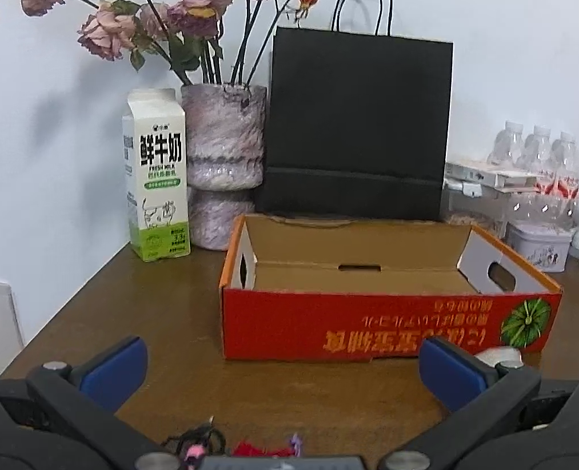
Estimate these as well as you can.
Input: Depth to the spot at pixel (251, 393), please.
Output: 32.1 cm
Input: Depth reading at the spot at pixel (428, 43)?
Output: 52.1 cm
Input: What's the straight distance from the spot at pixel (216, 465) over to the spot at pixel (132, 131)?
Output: 51.4 cm
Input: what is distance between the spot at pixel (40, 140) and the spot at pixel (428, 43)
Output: 67.9 cm
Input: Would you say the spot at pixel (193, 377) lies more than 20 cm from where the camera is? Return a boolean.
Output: true
